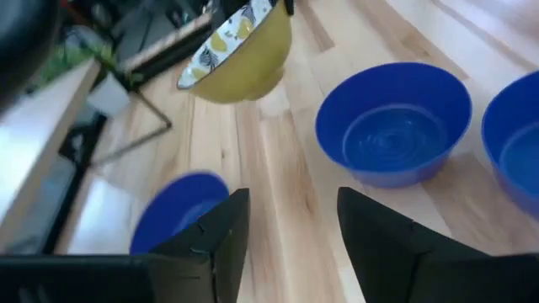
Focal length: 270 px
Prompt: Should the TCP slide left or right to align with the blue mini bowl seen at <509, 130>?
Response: right

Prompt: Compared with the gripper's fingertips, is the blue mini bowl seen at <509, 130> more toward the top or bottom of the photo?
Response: top

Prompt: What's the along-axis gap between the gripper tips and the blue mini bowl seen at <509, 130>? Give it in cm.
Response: approximately 10.7 centimetres

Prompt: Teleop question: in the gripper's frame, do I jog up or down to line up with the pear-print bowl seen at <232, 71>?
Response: up

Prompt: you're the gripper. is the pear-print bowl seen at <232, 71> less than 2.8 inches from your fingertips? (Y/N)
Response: N

